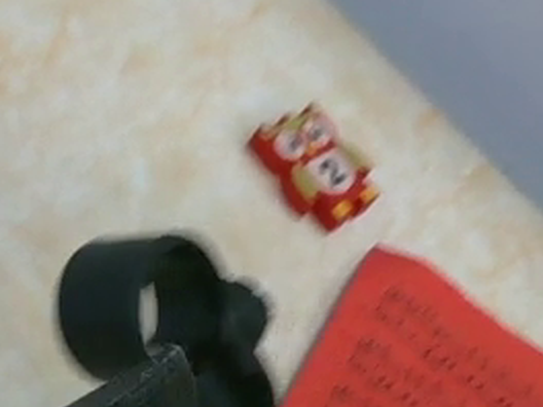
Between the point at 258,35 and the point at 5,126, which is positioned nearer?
the point at 5,126

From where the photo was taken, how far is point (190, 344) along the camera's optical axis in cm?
19.3

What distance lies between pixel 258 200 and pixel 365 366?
111 mm

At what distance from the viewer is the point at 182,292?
18.6 cm

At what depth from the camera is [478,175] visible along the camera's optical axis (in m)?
0.599

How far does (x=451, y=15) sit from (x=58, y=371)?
393mm

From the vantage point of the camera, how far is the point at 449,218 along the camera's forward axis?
56.4cm

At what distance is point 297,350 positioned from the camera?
463 millimetres

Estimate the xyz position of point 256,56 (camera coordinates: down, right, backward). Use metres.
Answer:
(-0.090, -0.007, -0.569)

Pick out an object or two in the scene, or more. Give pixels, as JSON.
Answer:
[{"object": "black ring", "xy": [155, 309]}]

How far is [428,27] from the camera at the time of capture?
26.36 inches

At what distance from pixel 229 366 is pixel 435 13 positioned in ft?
1.684

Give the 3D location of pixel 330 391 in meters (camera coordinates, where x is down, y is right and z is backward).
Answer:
(0.096, 0.031, -0.453)

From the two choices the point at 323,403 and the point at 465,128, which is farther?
the point at 465,128

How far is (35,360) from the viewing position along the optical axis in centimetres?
40.9

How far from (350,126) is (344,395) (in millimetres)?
188

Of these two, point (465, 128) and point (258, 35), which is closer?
point (258, 35)

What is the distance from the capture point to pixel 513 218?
1.935 ft
